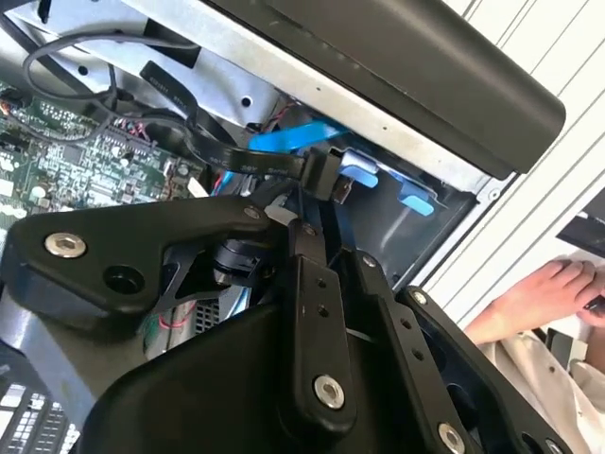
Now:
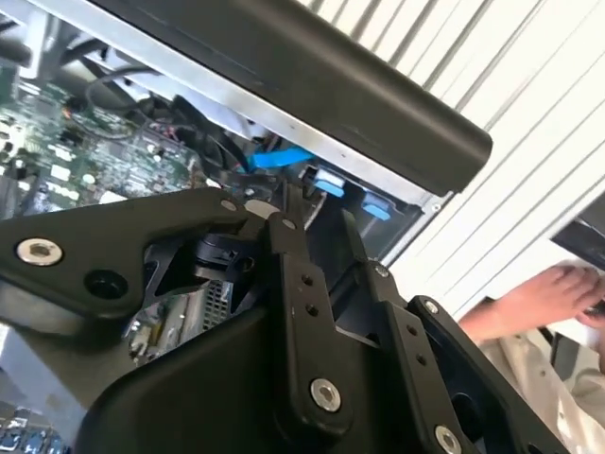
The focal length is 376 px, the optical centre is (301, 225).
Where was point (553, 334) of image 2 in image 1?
[545, 330]
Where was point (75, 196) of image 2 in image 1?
[21, 214]
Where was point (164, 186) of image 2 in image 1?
[135, 197]
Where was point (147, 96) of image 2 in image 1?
[108, 85]
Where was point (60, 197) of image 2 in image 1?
[3, 216]
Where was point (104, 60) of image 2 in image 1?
[43, 20]
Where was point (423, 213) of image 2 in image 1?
[477, 202]
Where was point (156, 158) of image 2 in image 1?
[123, 163]
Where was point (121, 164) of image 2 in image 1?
[79, 172]
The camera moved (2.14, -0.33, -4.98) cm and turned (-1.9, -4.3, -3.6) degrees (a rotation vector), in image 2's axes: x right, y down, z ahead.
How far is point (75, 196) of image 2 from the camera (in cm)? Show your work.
Same point in image 1: (21, 214)
Lens distortion: small
Corrected for the turn = (21, 214) rotated by (1.9, 4.3, 3.6) degrees = (64, 187)
Disparity in x = 64 - 75 = -11 px
Pixels from centre = 64 - 301 = -237 px
Depth = (focal length * move right - pixels from centre * move ahead) / disparity = (376 * 2.14 - (-237) * (-4.98)) / (-11) = (804.64 - 1180.26) / (-11) = -375.62 / (-11) = 34.1 cm
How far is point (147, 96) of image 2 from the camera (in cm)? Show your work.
Same point in image 1: (108, 85)
Lens distortion: small
Corrected for the turn = (108, 85) rotated by (1.9, 4.3, 3.6) degrees = (149, 65)
Disparity in y = 65 - 96 = -31 px
Pixels from centre = 65 - 225 = -160 px
Depth = (focal length * move down - pixels from centre * move ahead) / disparity = (376 * (-0.33) - (-160) * (-4.98)) / (-31) = (-124.08 - 796.8) / (-31) = -920.88 / (-31) = 29.7 cm
